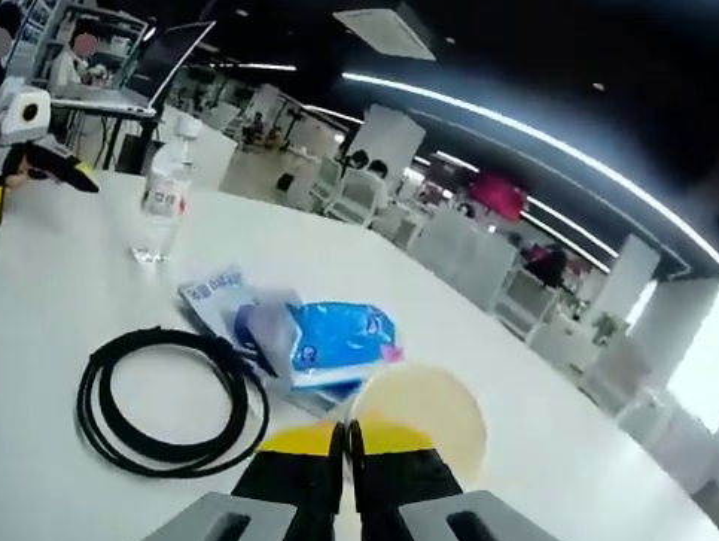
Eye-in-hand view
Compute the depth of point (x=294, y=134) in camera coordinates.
Around 16.2ft.
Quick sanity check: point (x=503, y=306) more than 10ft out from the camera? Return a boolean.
false
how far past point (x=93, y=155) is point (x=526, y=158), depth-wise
Just about 11.0ft.
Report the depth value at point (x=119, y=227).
It's 1.2ft away.
